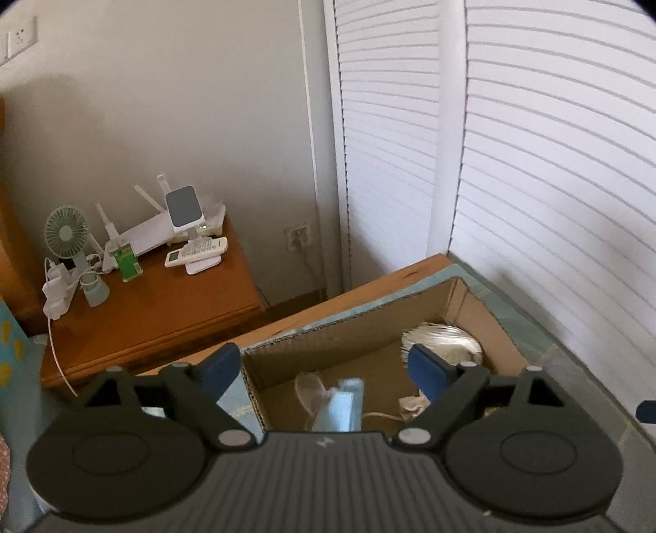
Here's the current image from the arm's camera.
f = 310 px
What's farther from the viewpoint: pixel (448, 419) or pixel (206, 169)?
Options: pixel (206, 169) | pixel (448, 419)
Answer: pixel (206, 169)
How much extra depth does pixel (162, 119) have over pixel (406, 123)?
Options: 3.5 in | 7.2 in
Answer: 3.5 in
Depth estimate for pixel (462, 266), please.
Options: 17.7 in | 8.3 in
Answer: 17.7 in
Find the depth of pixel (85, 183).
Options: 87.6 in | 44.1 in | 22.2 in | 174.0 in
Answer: 22.2 in
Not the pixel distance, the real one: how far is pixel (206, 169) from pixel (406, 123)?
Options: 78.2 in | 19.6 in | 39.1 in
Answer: 19.6 in
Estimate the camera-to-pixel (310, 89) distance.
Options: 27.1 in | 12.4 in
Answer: 27.1 in
